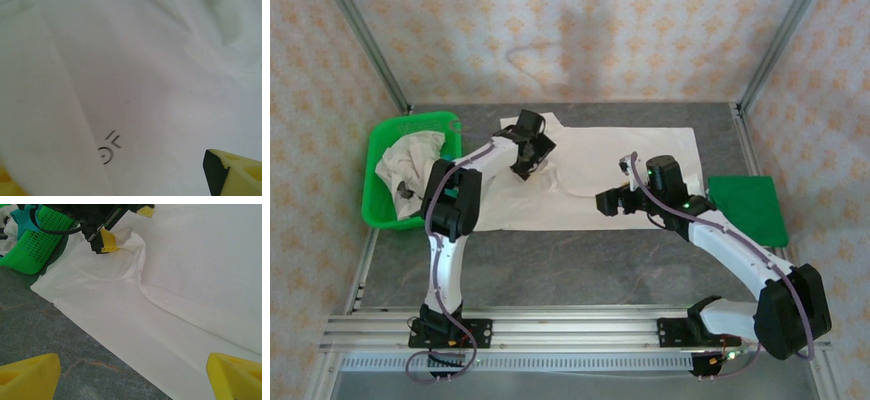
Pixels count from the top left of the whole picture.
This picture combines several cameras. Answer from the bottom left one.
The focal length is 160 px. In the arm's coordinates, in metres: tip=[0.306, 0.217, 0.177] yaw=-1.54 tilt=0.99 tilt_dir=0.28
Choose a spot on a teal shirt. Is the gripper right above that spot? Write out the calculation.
Teal shirt: at (22, 216)
Where the gripper would land: (173, 374)
Error right in the image ~ -0.272 m
Error up in the image ~ 0.320 m
Image right, in the arm's axes = (cos(yaw), sin(yaw)) = (cos(-1.54), sin(-1.54)) = (0.031, -1.000)
Image up, in the arm's axes = (-sin(yaw), cos(yaw)) = (1.000, 0.031)
Move = error right * image right + error up * image up = -0.272 * (0.031, -1.000) + 0.320 * (1.000, 0.031) = (0.312, 0.282) m
Goal = tip + move = (0.306, 0.217) + (0.312, 0.282) = (0.618, 0.499) m
Distance to move = sqrt(0.312**2 + 0.282**2) = 0.421 m
Lined up (within 0.02 m)? 0.421 >= 0.02, so no
